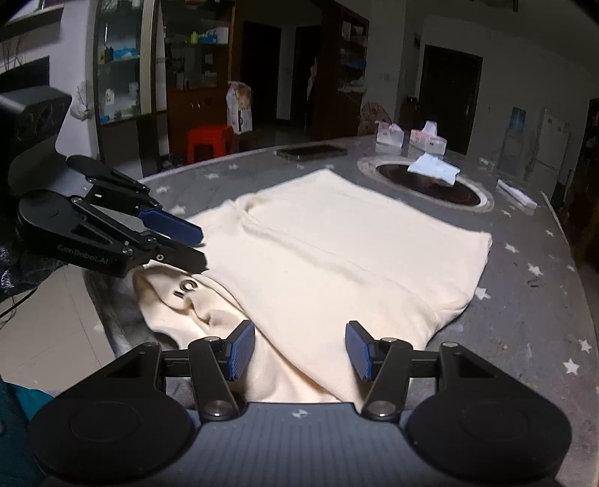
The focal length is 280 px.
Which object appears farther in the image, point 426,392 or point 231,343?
point 426,392

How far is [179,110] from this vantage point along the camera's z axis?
1796 mm

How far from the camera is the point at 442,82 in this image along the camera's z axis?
11.593ft

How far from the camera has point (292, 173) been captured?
46.6cm

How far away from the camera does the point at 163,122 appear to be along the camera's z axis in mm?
1682

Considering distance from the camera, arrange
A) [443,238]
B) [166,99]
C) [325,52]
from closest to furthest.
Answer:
[443,238], [166,99], [325,52]

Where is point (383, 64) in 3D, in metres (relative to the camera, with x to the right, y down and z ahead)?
(1.289, -2.968, 3.329)

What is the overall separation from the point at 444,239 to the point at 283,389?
0.26 m

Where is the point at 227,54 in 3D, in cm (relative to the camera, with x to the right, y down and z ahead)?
(-64.6, -183.1, 193.1)

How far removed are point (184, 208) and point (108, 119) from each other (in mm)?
1552

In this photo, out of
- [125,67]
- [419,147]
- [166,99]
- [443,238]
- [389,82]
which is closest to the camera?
[443,238]

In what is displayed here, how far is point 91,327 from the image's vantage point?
2.943 feet

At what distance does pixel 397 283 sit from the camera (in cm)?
22.7

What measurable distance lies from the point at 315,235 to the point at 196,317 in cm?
15.1

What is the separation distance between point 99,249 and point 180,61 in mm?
2459

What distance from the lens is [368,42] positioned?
10.639ft

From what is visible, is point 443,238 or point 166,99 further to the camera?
point 166,99

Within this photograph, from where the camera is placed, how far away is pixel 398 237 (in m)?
0.29

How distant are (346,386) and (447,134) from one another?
5.03 metres

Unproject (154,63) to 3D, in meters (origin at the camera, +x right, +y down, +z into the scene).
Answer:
(-0.892, -1.210, 1.223)

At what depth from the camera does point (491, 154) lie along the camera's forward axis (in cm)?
356.2

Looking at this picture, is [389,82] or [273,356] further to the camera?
[389,82]

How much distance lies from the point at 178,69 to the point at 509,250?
2482 millimetres
